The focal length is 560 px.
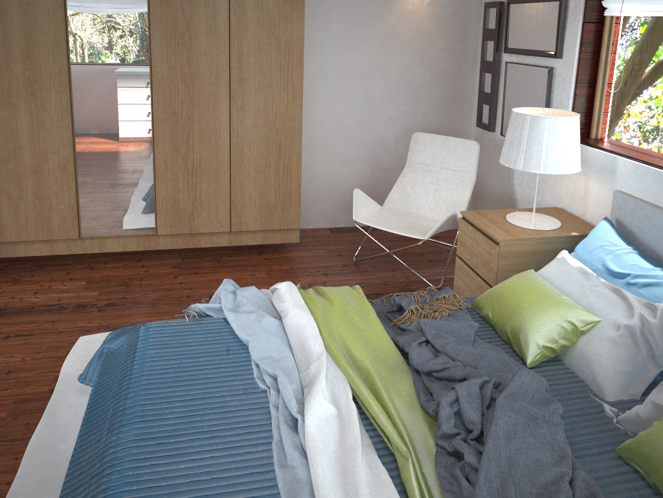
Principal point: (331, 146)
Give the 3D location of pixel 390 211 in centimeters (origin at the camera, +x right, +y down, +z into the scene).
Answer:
(39, 44, 379)

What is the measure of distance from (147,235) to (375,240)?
1.39 m

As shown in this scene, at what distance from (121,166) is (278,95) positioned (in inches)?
39.8

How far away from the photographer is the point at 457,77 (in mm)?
4267

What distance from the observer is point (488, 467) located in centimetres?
139

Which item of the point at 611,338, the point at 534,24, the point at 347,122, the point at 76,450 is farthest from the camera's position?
the point at 347,122

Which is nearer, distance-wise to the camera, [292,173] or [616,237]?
[616,237]

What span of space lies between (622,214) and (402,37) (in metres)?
1.98

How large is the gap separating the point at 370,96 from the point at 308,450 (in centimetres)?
291

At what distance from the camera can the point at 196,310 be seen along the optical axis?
7.83ft

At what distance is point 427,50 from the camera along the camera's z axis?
164 inches

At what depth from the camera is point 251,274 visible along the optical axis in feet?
11.3

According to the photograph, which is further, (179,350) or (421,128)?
(421,128)

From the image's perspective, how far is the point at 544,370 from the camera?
2.05 m

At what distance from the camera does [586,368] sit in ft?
6.50

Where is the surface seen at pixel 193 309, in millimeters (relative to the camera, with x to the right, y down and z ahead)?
(-581, 688, 2385)

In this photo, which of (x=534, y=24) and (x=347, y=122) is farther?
(x=347, y=122)

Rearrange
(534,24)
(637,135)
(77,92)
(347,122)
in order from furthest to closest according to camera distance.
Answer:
(347,122)
(534,24)
(77,92)
(637,135)

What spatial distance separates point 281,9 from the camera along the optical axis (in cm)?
330

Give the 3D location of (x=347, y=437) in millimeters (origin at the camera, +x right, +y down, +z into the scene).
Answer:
(45, 831, 1615)

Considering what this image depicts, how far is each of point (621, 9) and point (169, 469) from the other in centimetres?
285

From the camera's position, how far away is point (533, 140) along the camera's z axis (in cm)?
277

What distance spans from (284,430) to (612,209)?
200 centimetres
